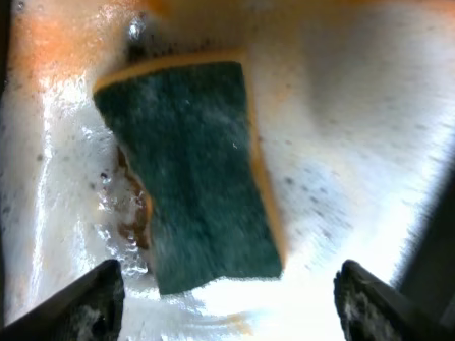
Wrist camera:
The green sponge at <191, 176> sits 37 mm from the gripper's fingertips.
